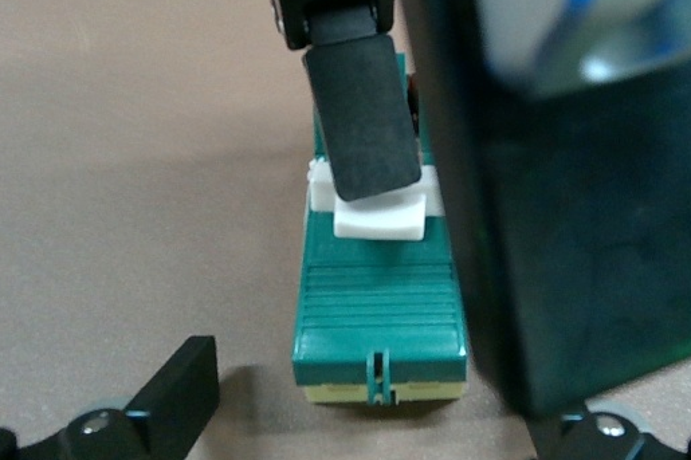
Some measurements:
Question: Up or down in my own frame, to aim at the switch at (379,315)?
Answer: Up.

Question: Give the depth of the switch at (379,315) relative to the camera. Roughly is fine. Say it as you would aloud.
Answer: One hundred thirty-two millimetres.

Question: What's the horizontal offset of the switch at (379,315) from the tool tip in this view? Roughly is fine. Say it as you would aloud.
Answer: Five millimetres right.

